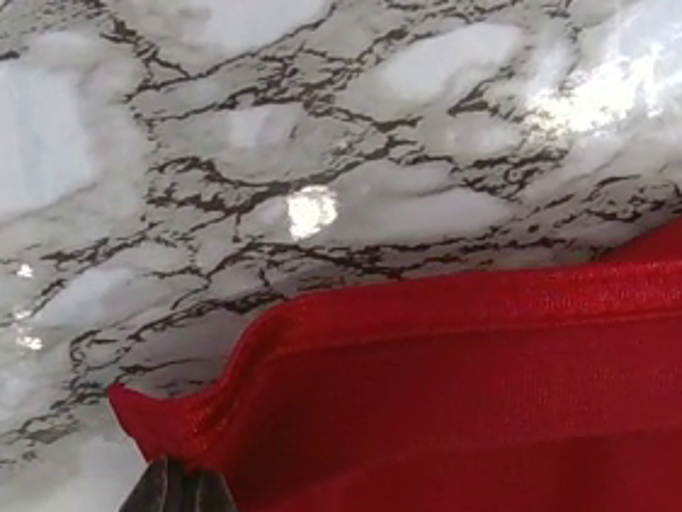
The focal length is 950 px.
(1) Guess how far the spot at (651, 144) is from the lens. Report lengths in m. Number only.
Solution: 0.157
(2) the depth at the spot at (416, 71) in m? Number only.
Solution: 0.146
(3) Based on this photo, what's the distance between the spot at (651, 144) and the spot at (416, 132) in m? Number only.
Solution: 0.038
